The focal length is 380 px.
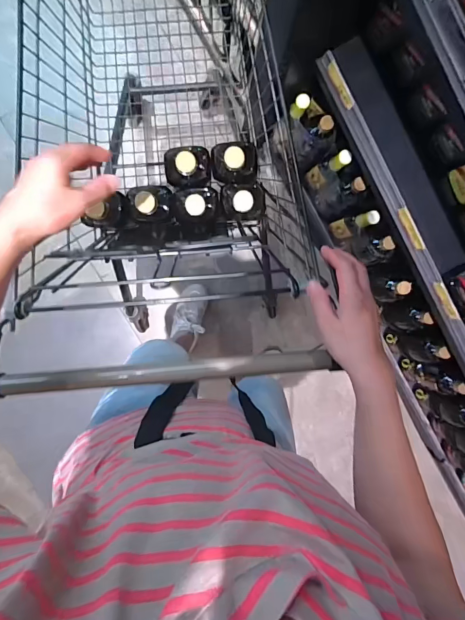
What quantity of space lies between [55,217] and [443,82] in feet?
1.768

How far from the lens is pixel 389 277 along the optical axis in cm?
104.4

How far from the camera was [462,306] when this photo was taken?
0.825 metres

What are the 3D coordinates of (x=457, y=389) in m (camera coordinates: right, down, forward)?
(0.595, 0.209, 1.004)

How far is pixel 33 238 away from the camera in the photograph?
357 mm

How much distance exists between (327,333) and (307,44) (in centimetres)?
60.7

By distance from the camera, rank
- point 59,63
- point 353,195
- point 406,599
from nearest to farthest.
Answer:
point 406,599 → point 59,63 → point 353,195

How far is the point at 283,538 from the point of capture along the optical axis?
9.57 inches

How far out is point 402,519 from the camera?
1.243 feet

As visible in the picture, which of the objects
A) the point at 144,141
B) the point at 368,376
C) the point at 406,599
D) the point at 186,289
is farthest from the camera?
the point at 186,289

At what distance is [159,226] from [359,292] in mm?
489

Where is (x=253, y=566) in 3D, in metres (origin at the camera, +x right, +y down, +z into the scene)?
(0.013, 0.156, 0.230)

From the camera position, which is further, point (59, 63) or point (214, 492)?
point (59, 63)

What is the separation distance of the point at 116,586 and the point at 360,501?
31.1 cm

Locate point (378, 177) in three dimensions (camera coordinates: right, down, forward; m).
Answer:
(0.312, -0.284, 0.812)

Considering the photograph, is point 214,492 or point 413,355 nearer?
point 214,492

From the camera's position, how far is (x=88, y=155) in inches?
16.06

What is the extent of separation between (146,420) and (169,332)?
33.71 inches

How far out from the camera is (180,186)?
695 mm

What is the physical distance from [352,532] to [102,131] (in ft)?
2.961

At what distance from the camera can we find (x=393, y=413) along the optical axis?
0.411 meters

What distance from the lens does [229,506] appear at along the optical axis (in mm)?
249

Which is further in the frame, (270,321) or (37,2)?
(270,321)
